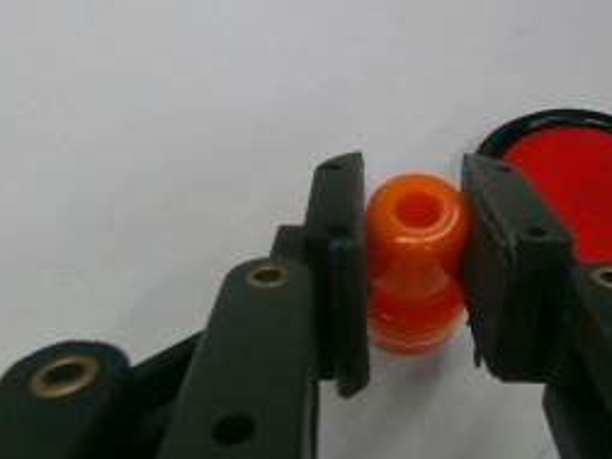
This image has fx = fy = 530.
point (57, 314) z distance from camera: 13.0 cm
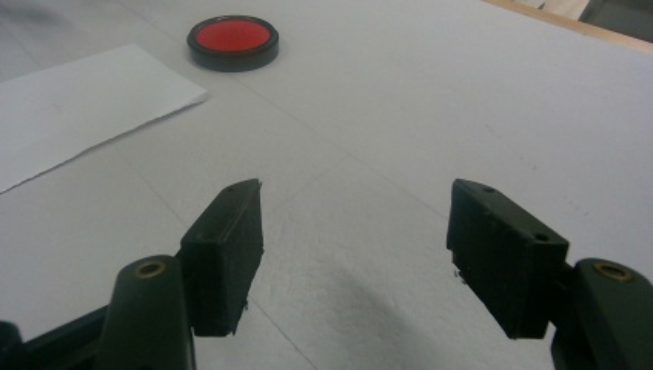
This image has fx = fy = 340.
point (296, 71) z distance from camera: 24.8 cm
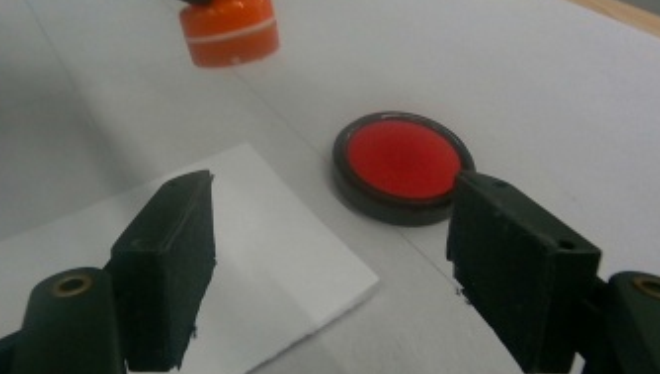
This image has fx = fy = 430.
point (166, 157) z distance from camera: 21.5 cm
